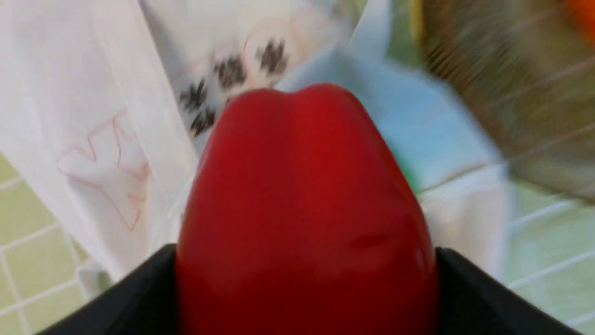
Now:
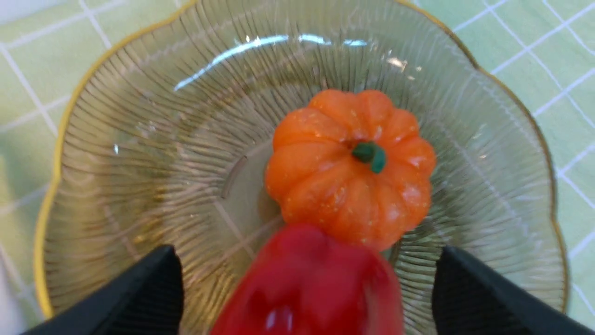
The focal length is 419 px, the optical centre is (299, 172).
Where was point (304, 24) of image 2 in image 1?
out of view
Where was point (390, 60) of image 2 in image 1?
out of view
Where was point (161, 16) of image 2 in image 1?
out of view
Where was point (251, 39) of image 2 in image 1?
out of view
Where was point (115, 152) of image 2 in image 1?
out of view
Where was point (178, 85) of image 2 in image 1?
out of view
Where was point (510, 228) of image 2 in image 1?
out of view
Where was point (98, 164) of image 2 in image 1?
out of view
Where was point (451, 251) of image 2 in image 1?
on the gripper
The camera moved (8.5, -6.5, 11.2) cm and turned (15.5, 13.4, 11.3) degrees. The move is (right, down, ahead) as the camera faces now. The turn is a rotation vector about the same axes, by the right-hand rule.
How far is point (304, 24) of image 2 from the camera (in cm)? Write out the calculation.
In image 1: out of view, so can't triangulate
Depth ~ 26.4 cm
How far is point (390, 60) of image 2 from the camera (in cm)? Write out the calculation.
In image 1: out of view, so can't triangulate
Depth ~ 27.3 cm
